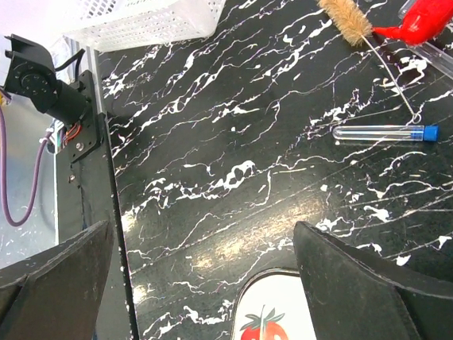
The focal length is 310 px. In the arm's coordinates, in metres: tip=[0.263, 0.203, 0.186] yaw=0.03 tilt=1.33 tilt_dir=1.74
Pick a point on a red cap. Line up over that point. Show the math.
Red cap: at (423, 21)
Spot straight below the gripper: (292, 272)
Error right in the picture ≈ 0.147 m
Error up in the picture ≈ 0.196 m
Picture right, in the arm's axes = (cos(yaw), sin(yaw)) = (cos(0.03), sin(0.03)) = (1.000, 0.030)
Picture up, in the arm's axes = (-sin(yaw), cos(yaw)) = (-0.030, 1.000)
Move = error right × picture right + error up × picture up = 0.147 × (1.000, 0.030) + 0.196 × (-0.030, 1.000) = (0.141, 0.200) m
Goal = tip + move = (0.263, 0.203) + (0.141, 0.200) = (0.404, 0.403) m
Length of the move = √(0.141² + 0.200²) = 0.245 m
Lined up before the move (within 0.02 m)? 0.245 ≥ 0.02, so no
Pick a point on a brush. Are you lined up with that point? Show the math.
Brush: at (346, 18)
Spot straight below the gripper: (292, 272)
Error right in the picture ≈ 0.093 m
Error up in the picture ≈ 0.261 m
Picture right, in the arm's axes = (cos(yaw), sin(yaw)) = (cos(0.03), sin(0.03)) = (1.000, 0.030)
Picture up, in the arm's axes = (-sin(yaw), cos(yaw)) = (-0.030, 1.000)
Move = error right × picture right + error up × picture up = 0.093 × (1.000, 0.030) + 0.261 × (-0.030, 1.000) = (0.085, 0.264) m
Goal = tip + move = (0.263, 0.203) + (0.085, 0.264) = (0.348, 0.467) m
Length of the move = √(0.085² + 0.264²) = 0.277 m
Lined up (within 0.02 m)? 0.277 ≥ 0.02, so no
